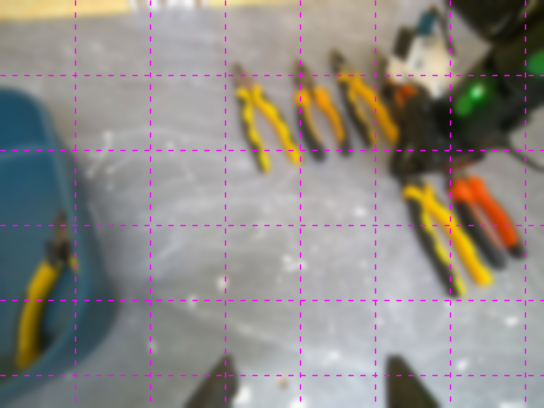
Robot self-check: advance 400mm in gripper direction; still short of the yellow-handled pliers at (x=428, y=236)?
no
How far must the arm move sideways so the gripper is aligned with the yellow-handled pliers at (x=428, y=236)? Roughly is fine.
133mm right
